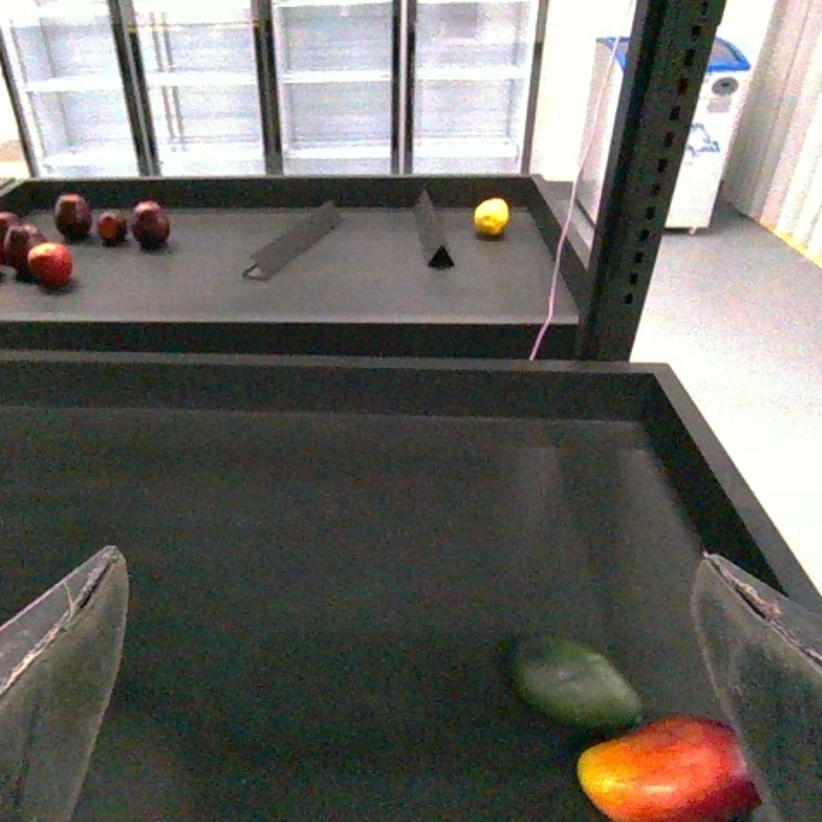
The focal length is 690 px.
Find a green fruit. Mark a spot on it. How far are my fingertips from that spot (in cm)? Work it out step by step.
Where the fingertips would meet: at (406, 577), depth ≈ 10.0 cm
Green fruit: at (575, 681), depth ≈ 48.8 cm
Ahead = object depth - fingertip depth = 48.8 - 10.0 = 38.8 cm
Right of the fingertips ≈ 15.1 cm
Down from the fingertips ≈ 16.2 cm
Total distance = √(ahead² + right² + down²) = √(38.8² + 15.1² + 16.2²) = 44.7 cm
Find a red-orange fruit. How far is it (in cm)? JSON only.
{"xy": [669, 771], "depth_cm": 42.9}
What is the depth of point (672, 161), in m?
0.70
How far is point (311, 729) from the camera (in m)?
0.51
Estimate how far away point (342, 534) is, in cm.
68.3
